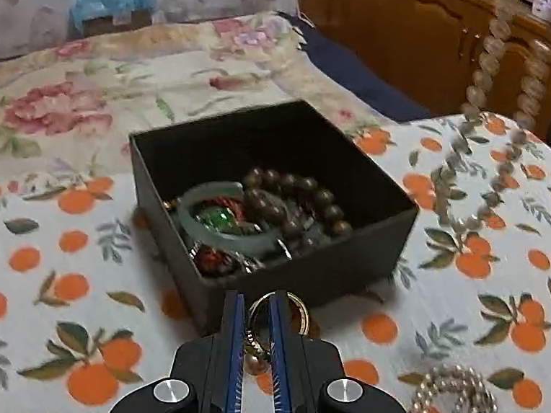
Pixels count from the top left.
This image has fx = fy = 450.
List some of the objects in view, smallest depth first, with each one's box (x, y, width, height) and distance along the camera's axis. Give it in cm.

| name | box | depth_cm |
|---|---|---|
| jade bangle | [177, 182, 103, 75] | 25.2 |
| brown bead bracelet | [242, 168, 111, 79] | 29.5 |
| black box | [130, 101, 288, 233] | 32.0 |

